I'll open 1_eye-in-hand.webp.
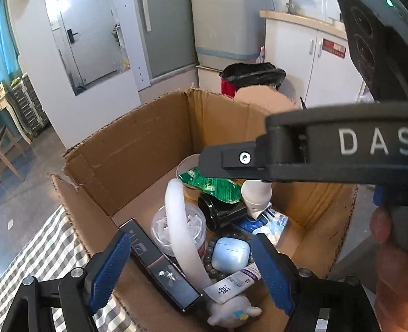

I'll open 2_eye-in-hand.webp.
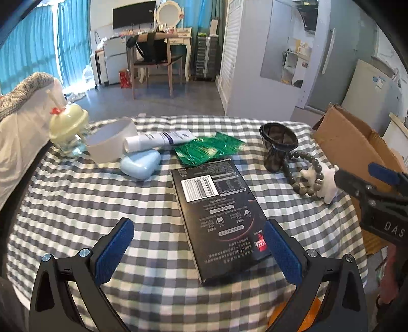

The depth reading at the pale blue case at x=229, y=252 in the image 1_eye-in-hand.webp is 22.3 centimeters.
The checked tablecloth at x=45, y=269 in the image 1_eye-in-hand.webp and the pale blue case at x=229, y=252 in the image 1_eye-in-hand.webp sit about 28.0 centimeters from each other.
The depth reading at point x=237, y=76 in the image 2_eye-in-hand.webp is 97.2 centimeters.
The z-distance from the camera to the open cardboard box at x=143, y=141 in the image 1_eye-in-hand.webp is 28.4 centimeters.
